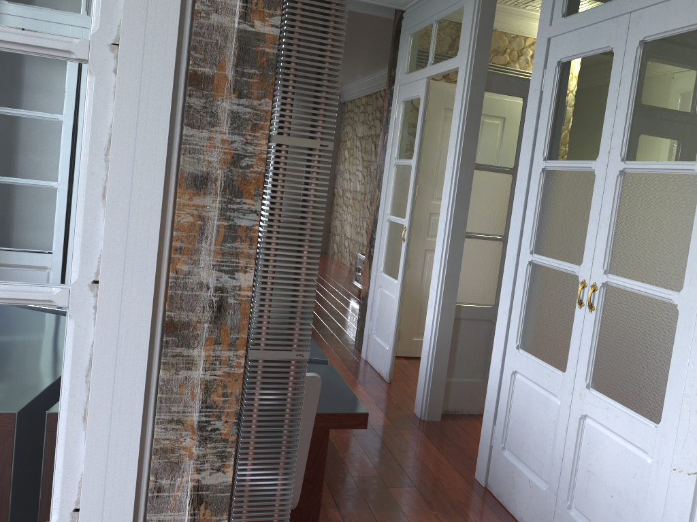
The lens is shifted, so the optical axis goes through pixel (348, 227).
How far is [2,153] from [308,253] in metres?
0.55

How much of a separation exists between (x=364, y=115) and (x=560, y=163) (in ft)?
23.8

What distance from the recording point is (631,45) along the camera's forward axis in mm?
2274

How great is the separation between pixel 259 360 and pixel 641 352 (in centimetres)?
156

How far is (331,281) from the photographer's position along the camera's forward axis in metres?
8.29

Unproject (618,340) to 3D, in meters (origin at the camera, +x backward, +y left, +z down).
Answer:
(-2.22, -0.99, 0.42)

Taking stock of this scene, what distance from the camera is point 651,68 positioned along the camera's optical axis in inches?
86.1

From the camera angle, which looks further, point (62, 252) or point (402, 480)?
point (402, 480)

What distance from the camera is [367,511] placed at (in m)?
2.63

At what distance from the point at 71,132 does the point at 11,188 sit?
0.45 ft

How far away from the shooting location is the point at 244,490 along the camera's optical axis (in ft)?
3.77

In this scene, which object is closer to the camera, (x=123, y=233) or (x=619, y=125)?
(x=123, y=233)

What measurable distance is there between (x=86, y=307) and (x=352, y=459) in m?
2.33

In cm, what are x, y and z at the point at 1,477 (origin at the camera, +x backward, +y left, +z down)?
(-108, 62, 45)

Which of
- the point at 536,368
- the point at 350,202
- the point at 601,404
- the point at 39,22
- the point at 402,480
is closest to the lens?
the point at 39,22

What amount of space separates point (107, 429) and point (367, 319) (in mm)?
3814

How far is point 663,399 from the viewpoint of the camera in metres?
2.00

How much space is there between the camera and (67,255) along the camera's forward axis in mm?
1068

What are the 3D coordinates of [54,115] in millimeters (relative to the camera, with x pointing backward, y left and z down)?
(-1038, 506, -192)

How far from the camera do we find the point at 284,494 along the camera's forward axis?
1.17 metres

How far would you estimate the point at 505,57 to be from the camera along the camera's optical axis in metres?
4.99

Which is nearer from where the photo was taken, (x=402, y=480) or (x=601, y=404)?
(x=601, y=404)

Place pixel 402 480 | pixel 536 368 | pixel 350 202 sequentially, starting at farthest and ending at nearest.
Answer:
pixel 350 202, pixel 402 480, pixel 536 368
